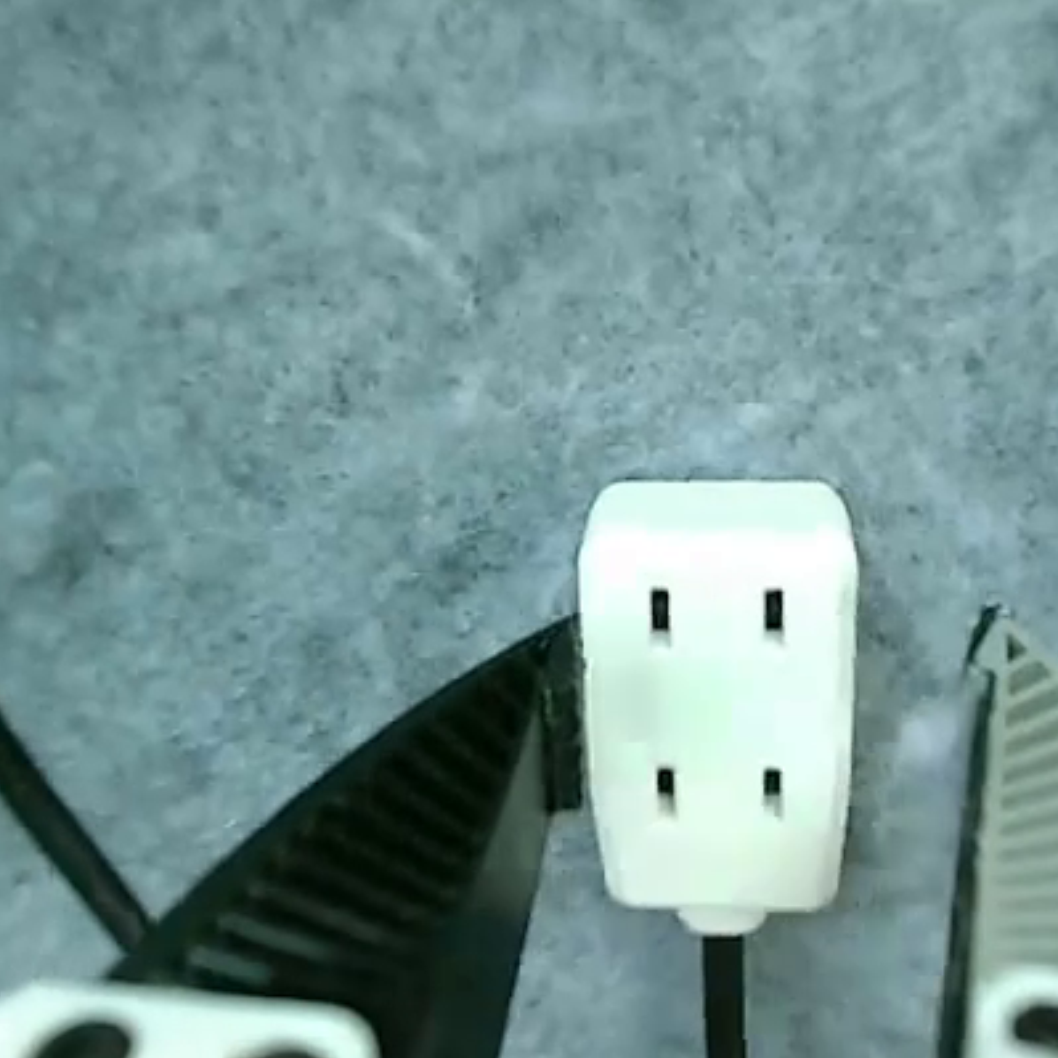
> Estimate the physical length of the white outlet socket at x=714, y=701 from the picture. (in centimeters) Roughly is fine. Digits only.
6
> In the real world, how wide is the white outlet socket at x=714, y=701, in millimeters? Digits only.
29
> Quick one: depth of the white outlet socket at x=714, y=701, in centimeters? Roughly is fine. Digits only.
13
